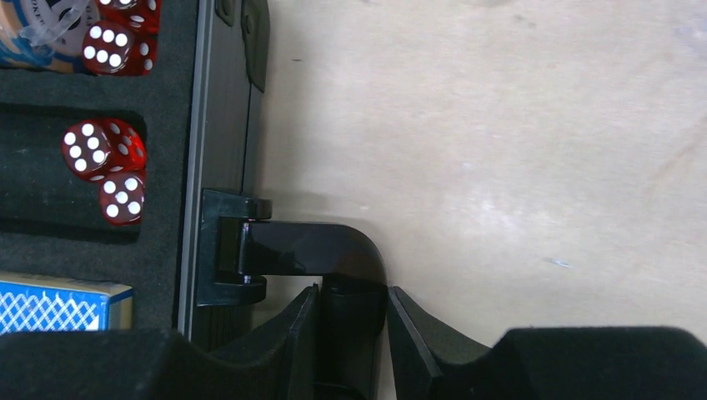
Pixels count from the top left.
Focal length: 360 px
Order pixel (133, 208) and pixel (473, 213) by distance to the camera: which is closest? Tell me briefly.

I'd say pixel (133, 208).

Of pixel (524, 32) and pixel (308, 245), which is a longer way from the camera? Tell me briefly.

That's pixel (524, 32).

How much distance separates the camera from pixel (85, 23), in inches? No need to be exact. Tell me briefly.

It's 5 inches away.

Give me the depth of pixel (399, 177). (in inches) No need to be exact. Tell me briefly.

Close to 6 inches.

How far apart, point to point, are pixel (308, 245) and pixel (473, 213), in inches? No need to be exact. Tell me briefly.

It's about 3 inches.

